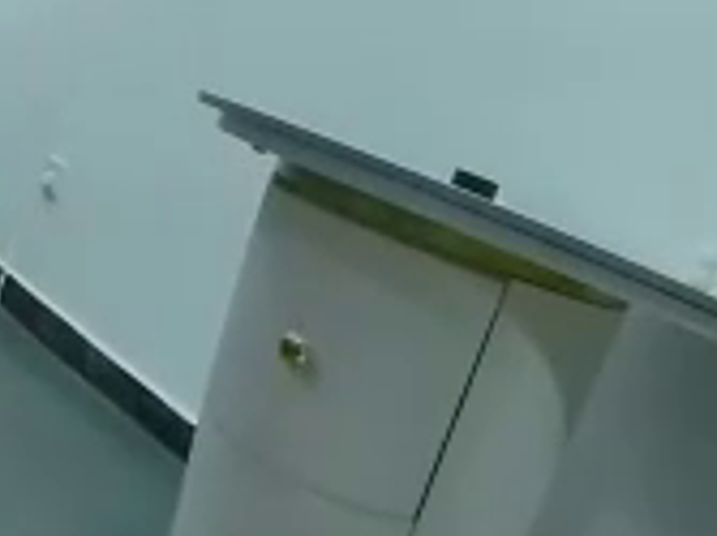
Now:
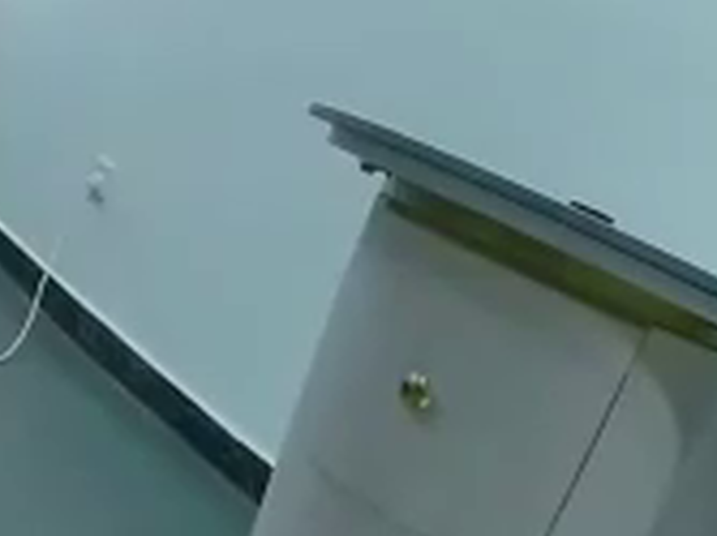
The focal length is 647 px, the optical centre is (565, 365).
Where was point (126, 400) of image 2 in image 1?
[85, 392]
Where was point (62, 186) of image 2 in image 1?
[16, 187]
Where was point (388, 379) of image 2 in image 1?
[273, 342]
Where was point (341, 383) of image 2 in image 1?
[242, 353]
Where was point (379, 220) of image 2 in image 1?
[272, 199]
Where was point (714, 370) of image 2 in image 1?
[596, 329]
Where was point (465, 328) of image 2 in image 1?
[339, 290]
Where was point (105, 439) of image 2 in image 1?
[63, 429]
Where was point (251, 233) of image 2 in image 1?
[194, 222]
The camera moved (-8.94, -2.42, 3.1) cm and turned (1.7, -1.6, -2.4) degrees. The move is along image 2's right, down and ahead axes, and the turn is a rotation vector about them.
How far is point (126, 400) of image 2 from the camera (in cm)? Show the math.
Same point in image 1: (85, 392)
Lens distortion: too large to triangulate
Estimated depth ≈ 133.4 cm
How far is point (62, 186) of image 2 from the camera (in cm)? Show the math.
Same point in image 1: (16, 187)
Lens distortion: too large to triangulate
Estimated depth ≈ 146.8 cm
